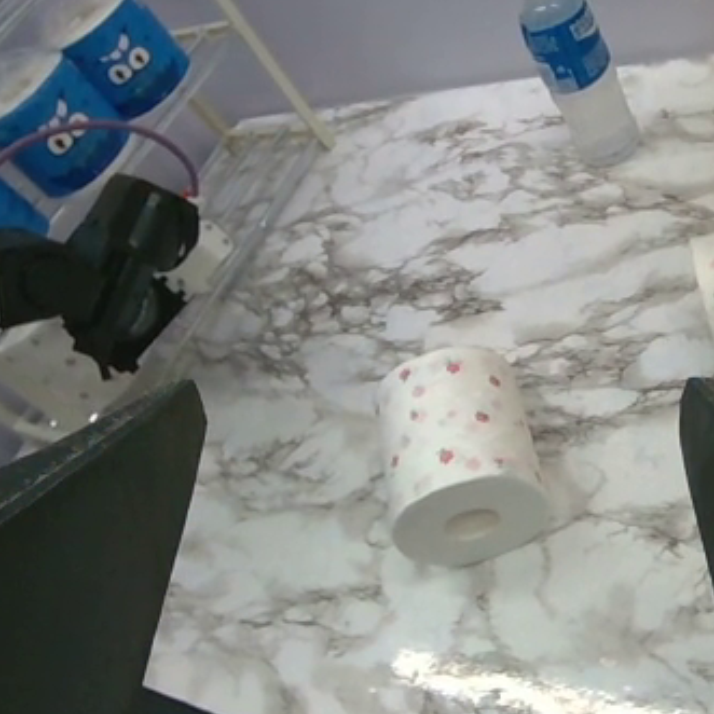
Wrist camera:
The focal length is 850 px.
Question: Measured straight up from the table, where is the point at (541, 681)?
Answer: 0.0 centimetres

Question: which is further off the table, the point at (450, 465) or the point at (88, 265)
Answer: The point at (88, 265)

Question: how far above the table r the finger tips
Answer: 42.4 centimetres

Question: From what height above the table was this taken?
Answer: 53.4 centimetres

